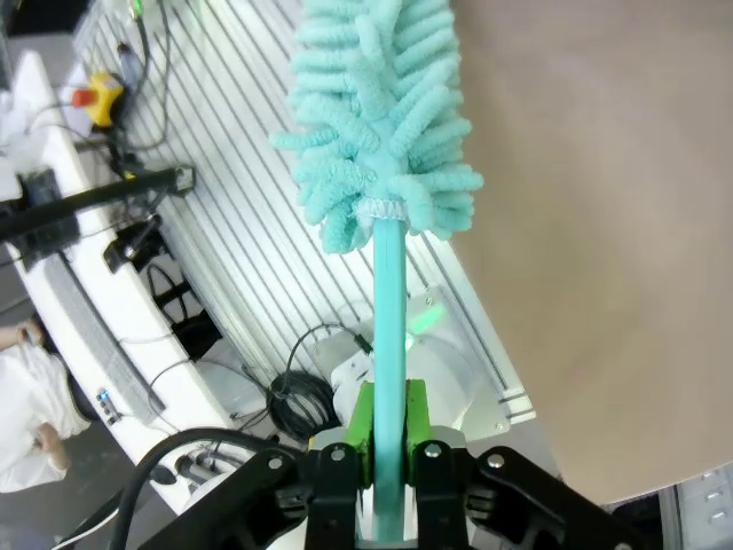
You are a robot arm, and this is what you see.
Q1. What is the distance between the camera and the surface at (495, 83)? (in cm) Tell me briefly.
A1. Seen from the camera, the surface at (495, 83) lies at a depth of 28.2 cm.

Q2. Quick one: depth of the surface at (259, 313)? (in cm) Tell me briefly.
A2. In this image, the depth of the surface at (259, 313) is roughly 67.6 cm.

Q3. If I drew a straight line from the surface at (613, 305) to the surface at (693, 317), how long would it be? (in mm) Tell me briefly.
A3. The surface at (693, 317) lies at a distance from the surface at (613, 305) of about 76 mm.

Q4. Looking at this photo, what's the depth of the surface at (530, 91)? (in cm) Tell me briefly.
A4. The estimated depth of the surface at (530, 91) from the camera is 27.1 cm.

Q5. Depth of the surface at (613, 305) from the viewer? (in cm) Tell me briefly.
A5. The surface at (613, 305) sits 30.1 cm from the camera.

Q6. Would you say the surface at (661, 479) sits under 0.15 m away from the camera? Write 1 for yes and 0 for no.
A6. 0

